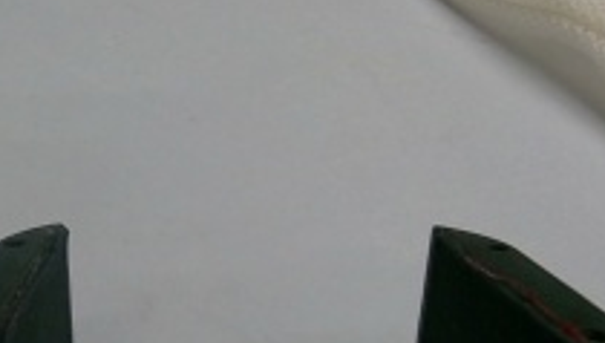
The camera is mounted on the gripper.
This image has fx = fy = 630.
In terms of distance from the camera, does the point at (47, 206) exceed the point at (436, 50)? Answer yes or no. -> No
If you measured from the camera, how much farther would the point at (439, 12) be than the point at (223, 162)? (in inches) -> 5.3 in
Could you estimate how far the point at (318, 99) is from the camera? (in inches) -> 9.4 in
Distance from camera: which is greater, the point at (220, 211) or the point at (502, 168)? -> The point at (502, 168)
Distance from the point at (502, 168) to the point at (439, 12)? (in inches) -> 4.8 in
